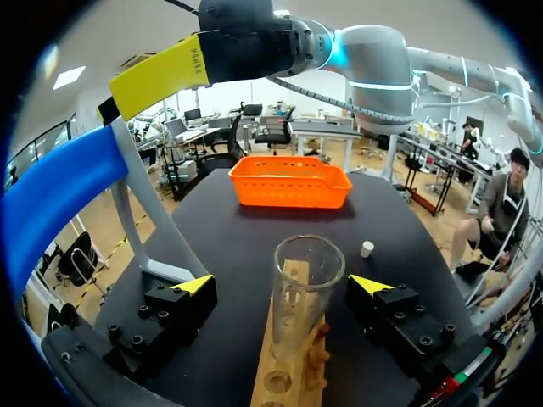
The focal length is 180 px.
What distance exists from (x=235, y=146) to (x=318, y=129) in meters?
0.82

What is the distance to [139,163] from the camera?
0.499 feet

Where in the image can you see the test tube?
(307, 287)

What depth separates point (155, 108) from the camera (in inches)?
149.36

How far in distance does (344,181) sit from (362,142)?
4.65 meters

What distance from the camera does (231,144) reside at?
56.54 inches

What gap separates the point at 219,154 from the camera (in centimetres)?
141.6

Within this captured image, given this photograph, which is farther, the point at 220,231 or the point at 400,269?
the point at 220,231

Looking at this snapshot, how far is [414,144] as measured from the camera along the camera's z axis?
5.682 feet

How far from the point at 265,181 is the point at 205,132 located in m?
1.98

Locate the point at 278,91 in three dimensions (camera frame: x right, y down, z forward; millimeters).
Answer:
(-45, -3343, 4157)

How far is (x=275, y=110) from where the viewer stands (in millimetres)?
3552

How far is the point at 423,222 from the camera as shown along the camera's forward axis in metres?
1.58

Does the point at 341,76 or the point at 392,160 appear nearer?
the point at 392,160

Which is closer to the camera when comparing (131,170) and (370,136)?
(131,170)

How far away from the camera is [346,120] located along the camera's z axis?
4.15 metres

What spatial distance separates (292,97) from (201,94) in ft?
9.42

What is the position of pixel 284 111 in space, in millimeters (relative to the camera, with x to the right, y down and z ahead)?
(94, -2194, 3484)
